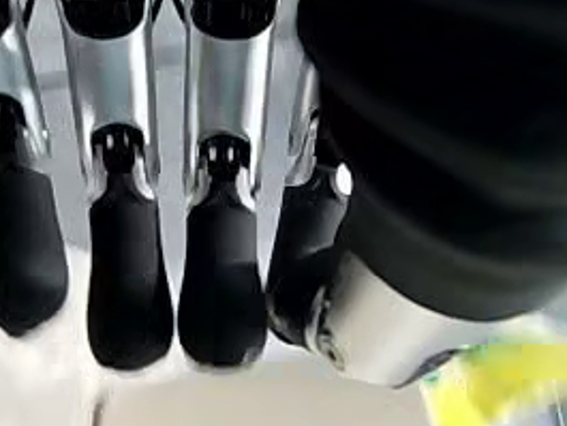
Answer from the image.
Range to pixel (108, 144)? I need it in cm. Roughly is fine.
14 cm or so.
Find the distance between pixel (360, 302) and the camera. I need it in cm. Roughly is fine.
Around 10 cm.
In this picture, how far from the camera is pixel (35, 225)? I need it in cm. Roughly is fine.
Depth: 12 cm.
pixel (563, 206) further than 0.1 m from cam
nope
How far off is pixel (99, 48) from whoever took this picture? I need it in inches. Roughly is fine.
Around 5 in.
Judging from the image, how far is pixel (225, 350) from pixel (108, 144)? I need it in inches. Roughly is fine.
That's roughly 2 in.
